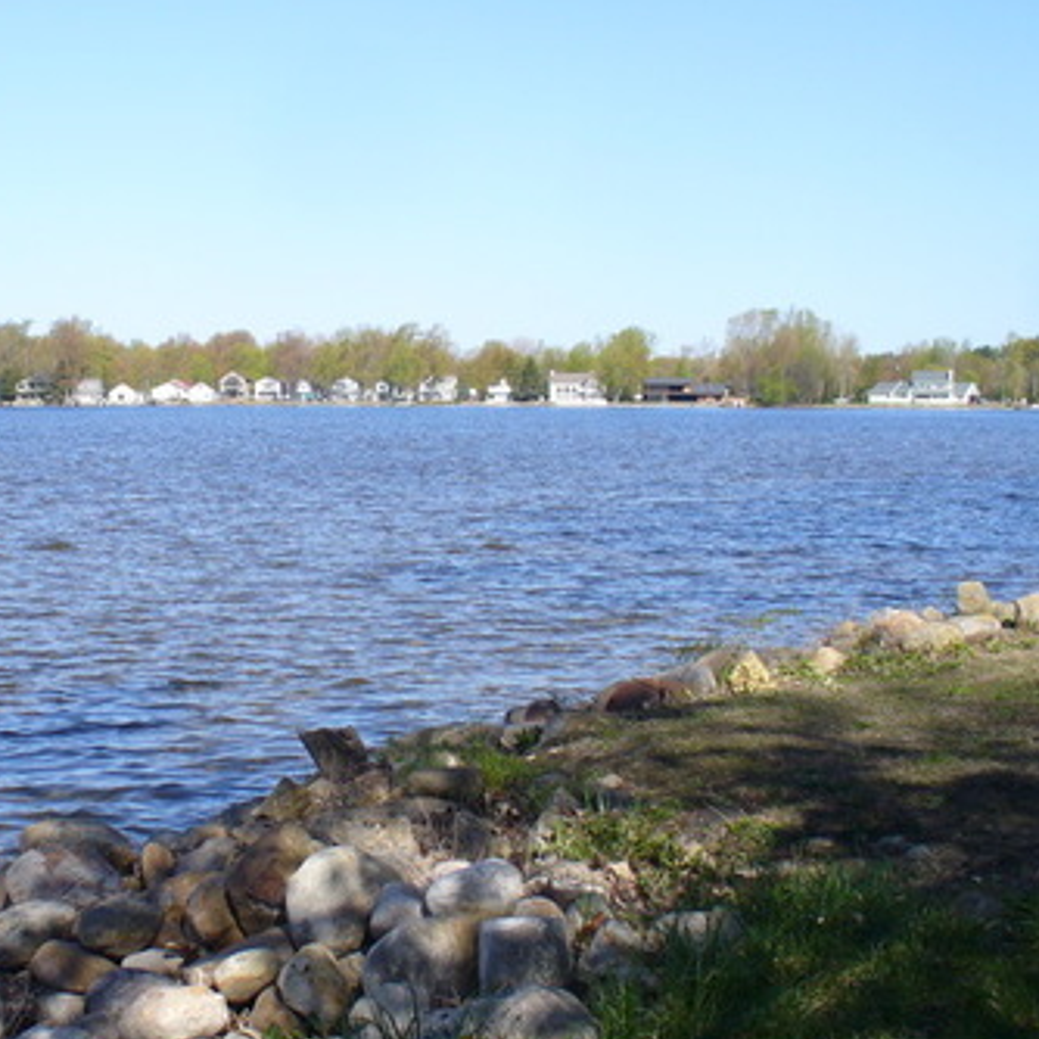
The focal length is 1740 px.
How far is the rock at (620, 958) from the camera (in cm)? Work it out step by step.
Endpoints: (578, 951), (654, 950)
Real span ≈ 29.1 cm
Apparent span = √((654 − 578)² + (951 − 950)²) = 76 px
Depth = focal length × real span ÷ apparent span = 1740 × 29.1 ÷ 76 = 666.2 cm
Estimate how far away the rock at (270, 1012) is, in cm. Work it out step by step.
Endpoints: (264, 990), (299, 1037)
Real span ≈ 24.4 cm
Apparent span = √((299 − 264)² + (1037 − 990)²) = 59 px
Depth = focal length × real span ÷ apparent span = 1740 × 24.4 ÷ 59 = 719.6 cm
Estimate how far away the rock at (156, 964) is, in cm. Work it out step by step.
Endpoints: (121, 959), (184, 970)
Real span ≈ 30.5 cm
Apparent span = √((184 − 121)² + (970 − 959)²) = 64 px
Depth = focal length × real span ÷ apparent span = 1740 × 30.5 ÷ 64 = 829.2 cm
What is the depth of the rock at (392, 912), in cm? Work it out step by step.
Endpoints: (367, 927), (423, 898)
Real span ≈ 27.7 cm
Apparent span = √((423 − 367)² + (927 − 898)²) = 63 px
Depth = focal length × real span ÷ apparent span = 1740 × 27.7 ÷ 63 = 765.0 cm
